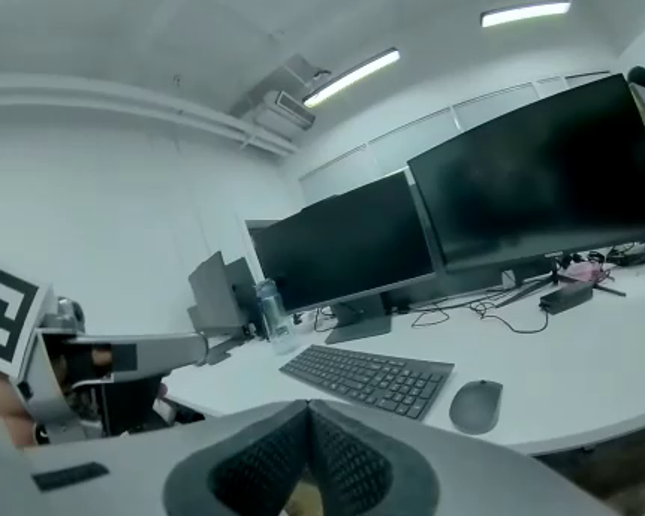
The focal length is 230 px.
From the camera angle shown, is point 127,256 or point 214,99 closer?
point 127,256

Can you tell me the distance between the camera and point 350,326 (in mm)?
748

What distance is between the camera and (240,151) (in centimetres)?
295.5

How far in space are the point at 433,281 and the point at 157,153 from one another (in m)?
2.579

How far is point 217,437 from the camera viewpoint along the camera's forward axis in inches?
2.29

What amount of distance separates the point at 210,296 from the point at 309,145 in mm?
3098

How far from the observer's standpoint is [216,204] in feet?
7.751

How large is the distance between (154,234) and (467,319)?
7.125 ft

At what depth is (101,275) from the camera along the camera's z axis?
1.208 m

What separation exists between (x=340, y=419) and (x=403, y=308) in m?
0.729

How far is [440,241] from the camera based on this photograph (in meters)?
0.647

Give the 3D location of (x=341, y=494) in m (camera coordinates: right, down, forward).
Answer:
(0.009, 0.095, 0.062)

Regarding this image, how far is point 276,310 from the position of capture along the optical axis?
701 mm

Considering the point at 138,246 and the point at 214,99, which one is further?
the point at 214,99

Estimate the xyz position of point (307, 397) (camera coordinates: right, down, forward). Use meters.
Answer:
(-0.029, 0.281, 0.404)

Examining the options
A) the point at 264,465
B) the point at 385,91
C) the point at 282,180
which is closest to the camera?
the point at 264,465

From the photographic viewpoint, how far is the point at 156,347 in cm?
12.4

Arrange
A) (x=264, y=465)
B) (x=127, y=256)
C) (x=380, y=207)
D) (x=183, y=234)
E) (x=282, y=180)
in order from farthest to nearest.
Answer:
(x=282, y=180) > (x=183, y=234) > (x=127, y=256) > (x=380, y=207) > (x=264, y=465)

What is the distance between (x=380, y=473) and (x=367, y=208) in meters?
0.661

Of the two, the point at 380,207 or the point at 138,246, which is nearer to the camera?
the point at 380,207

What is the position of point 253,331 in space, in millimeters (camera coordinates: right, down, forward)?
(-369, 387, 1130)

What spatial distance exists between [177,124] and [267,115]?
1138mm

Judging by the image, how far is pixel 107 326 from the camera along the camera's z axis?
3.722 ft
